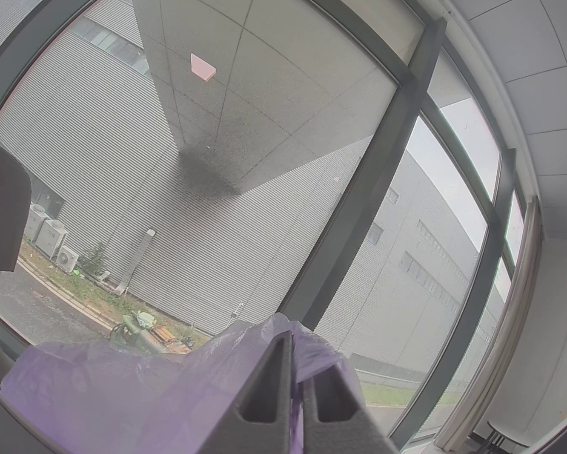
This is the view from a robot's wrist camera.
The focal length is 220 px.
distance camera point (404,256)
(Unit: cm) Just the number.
99.7

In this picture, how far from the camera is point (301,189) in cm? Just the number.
79.6

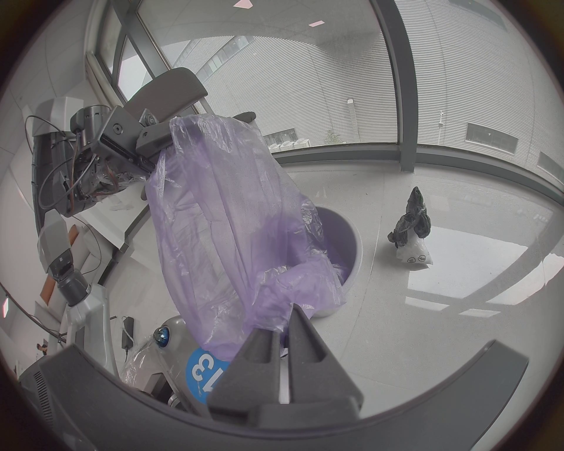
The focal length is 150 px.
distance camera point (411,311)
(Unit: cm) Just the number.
27.8

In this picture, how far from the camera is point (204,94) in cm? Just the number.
49.1

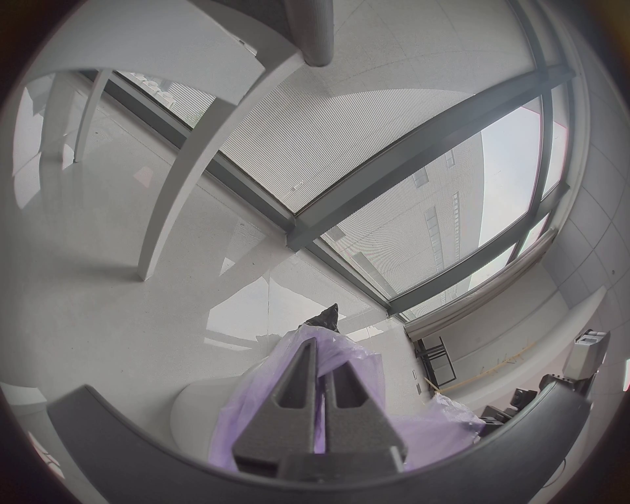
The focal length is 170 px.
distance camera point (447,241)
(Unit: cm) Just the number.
105.2

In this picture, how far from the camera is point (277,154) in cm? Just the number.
57.4

